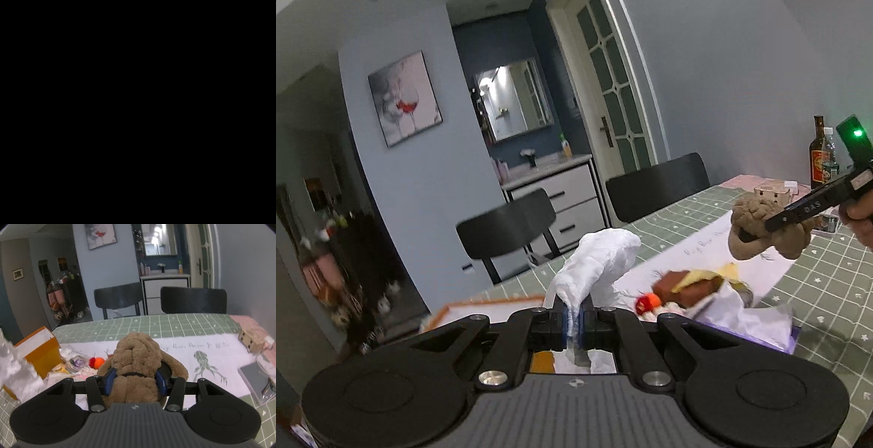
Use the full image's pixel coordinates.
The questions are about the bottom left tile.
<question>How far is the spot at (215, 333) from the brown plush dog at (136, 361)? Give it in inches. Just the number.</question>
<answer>18.6</answer>
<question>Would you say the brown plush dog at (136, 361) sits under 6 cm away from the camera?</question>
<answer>nope</answer>
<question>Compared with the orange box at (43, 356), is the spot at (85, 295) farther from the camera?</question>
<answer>yep</answer>
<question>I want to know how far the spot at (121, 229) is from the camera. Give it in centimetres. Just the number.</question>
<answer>130.4</answer>
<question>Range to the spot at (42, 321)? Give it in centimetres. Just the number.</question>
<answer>215.6</answer>
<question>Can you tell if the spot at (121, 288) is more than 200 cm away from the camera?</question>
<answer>nope</answer>
